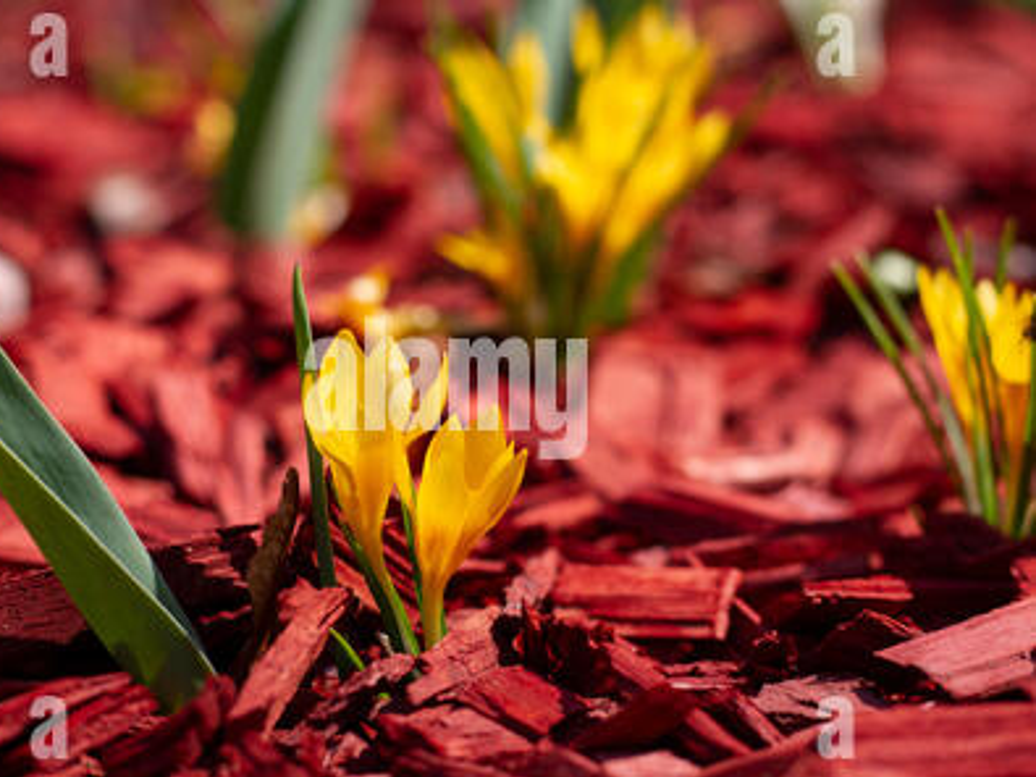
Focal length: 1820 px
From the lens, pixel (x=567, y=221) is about 0.623 meters away.
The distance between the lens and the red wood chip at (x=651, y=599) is 0.481 meters.
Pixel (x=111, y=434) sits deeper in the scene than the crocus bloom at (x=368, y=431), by 0.197 meters.
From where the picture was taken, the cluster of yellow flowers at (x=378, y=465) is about 0.400 meters away.
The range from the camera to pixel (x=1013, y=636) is 0.431 meters.
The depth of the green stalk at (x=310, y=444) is 0.404 meters.
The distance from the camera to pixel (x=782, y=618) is 0.467 meters.
